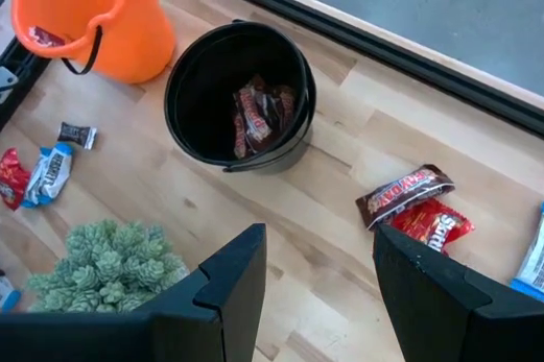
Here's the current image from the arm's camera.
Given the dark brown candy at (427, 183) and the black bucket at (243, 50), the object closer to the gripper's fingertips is the dark brown candy.
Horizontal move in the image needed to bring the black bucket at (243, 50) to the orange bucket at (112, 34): left.
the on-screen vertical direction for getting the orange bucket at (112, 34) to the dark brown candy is down
